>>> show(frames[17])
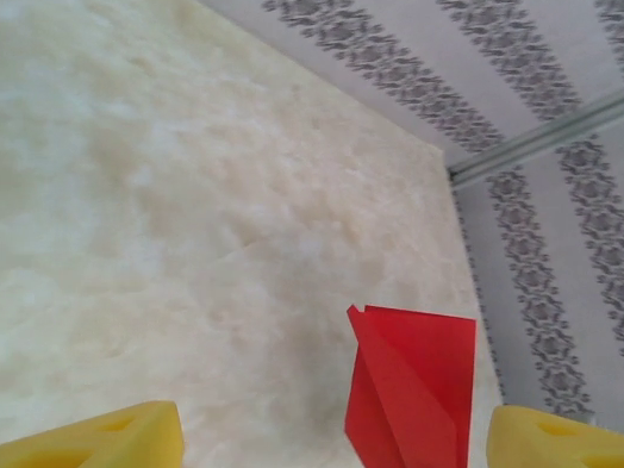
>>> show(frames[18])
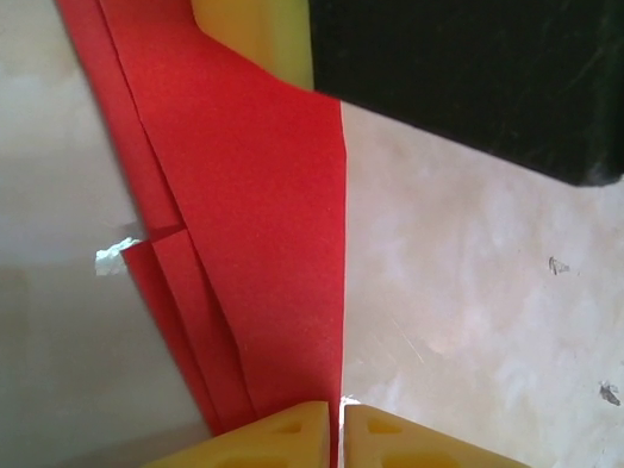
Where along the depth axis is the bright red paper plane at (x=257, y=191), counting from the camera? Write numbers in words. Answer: eighty-eight millimetres
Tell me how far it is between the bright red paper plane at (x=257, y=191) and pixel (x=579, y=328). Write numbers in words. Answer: one hundred twenty-six millimetres
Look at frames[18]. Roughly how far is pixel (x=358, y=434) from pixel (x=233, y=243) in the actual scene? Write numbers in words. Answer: thirty-nine millimetres
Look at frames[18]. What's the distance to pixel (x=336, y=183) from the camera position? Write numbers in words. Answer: ninety-eight millimetres
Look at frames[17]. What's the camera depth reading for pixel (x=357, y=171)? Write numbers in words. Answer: six hundred sixteen millimetres
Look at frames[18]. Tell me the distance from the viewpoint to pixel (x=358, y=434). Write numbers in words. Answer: seventy-four millimetres
